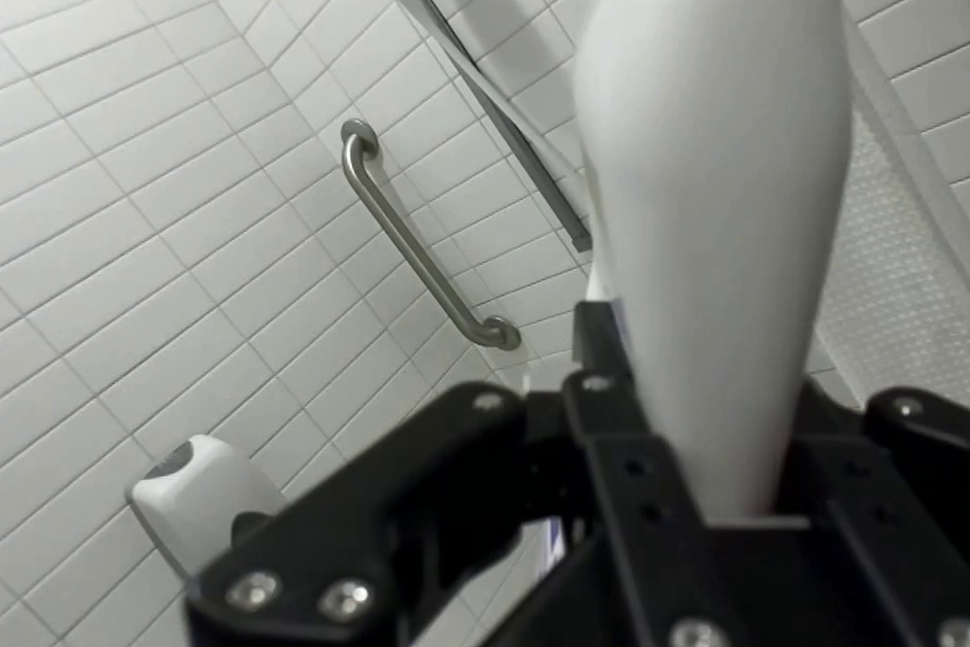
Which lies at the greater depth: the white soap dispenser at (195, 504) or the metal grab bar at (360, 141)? The metal grab bar.
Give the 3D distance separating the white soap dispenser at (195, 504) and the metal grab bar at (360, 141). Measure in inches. ~25.2 in.
